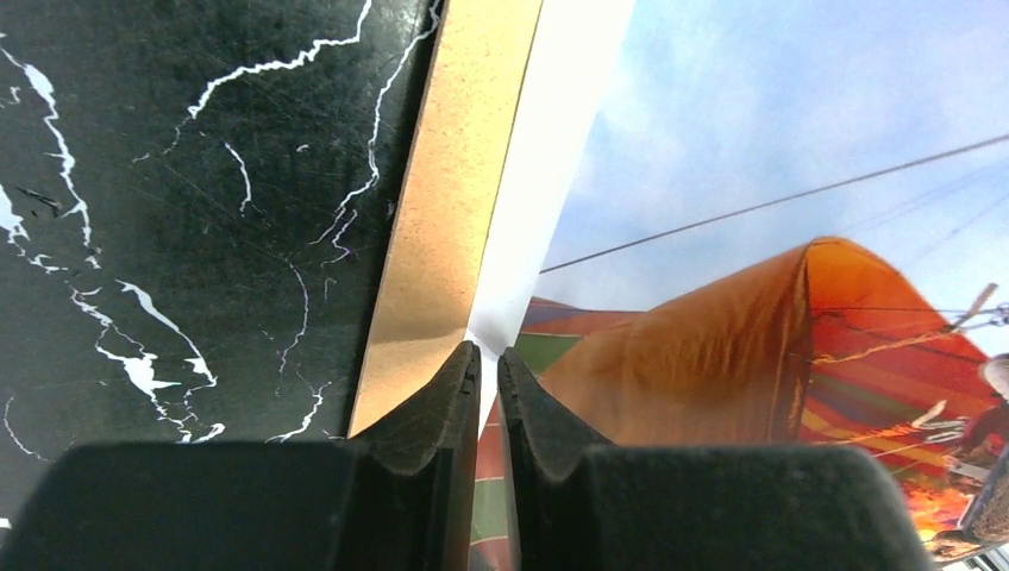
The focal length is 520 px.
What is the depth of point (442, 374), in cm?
11.6
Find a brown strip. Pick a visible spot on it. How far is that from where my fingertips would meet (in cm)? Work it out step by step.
Where the fingertips would meet: pixel (487, 352), depth ≈ 14.9 cm
Brown strip: pixel (484, 41), depth ≈ 9.5 cm
Ahead = object depth - fingertip depth = 9.5 - 14.9 = -5.4 cm
Right of the fingertips ≈ 0.0 cm
Down from the fingertips ≈ -6.4 cm
Distance = sqrt(ahead^2 + right^2 + down^2) = sqrt((-5.4)^2 + 0.0^2 + (-6.4)^2) = 8.4 cm
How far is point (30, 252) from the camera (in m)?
0.097
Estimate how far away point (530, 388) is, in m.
0.106
